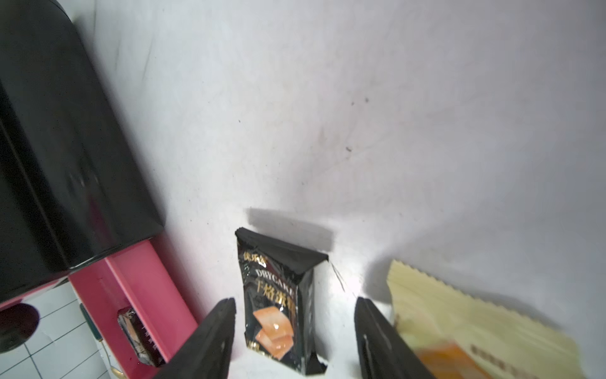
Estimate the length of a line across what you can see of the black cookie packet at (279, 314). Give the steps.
Physical size ~ 6.3 cm
Edges: (279, 361), (281, 241)
Size in the image = sqrt((281 - 279)**2 + (361 - 241)**2) = 120 px
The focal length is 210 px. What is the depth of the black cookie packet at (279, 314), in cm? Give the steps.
Distance from the camera = focal length * physical size / size in the image = 210 * 6.3 / 120 = 11.0 cm
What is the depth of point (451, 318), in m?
0.07
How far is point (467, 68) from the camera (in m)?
0.06
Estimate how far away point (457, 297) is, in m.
0.07
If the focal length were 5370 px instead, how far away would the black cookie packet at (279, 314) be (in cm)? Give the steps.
Distance from the camera = focal length * physical size / size in the image = 5370 * 6.3 / 120 = 281.9 cm
